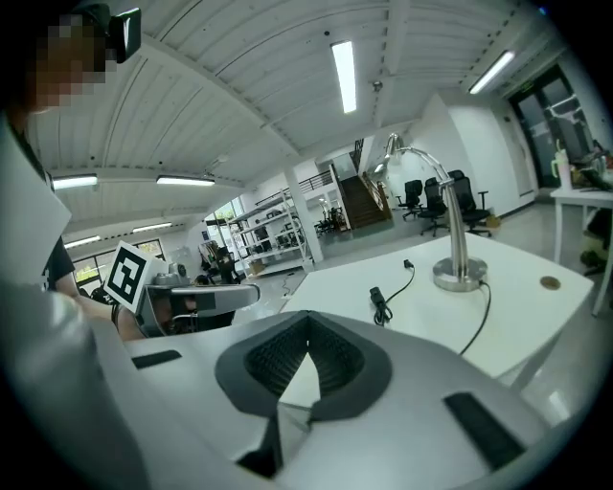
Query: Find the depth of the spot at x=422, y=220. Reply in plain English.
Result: About 2.86 m from the camera.
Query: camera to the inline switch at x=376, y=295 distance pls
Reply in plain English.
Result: Somewhere near 0.32 m.
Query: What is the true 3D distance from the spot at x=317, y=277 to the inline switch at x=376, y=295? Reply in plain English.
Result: About 0.36 m, straight-line.
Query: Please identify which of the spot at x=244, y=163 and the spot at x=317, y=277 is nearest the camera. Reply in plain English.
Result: The nearer one is the spot at x=317, y=277.
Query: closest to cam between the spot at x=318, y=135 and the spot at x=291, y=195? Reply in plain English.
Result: The spot at x=318, y=135 is nearer.
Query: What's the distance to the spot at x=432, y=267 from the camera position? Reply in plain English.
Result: I'd estimate 0.37 m.
